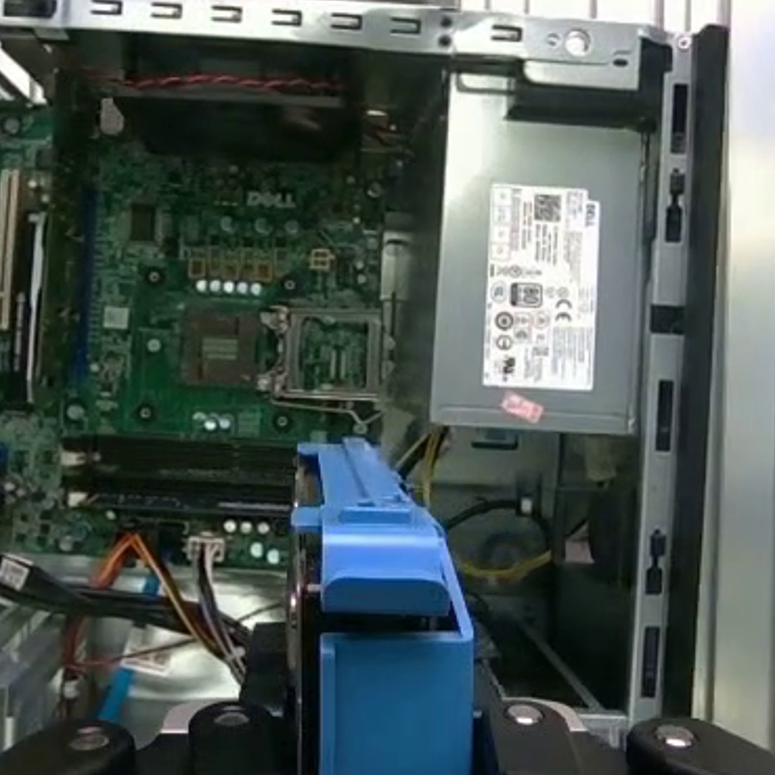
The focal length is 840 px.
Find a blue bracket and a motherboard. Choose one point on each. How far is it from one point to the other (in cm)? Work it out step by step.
Blue bracket: pixel (394, 688), depth: about 11.3 cm
Motherboard: pixel (158, 321), depth: about 45.7 cm
Offset in the image plane: about 11.1 cm
Depth offset = 45.7 - 11.3 = 34.4 cm
Distance = sqrt(offset in the image plane^2 + depth offset^2) = sqrt(11.1^2 + 34.4^2) = 36.1 cm
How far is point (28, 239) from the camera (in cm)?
39.1
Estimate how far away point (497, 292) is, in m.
0.318
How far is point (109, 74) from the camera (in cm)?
33.4
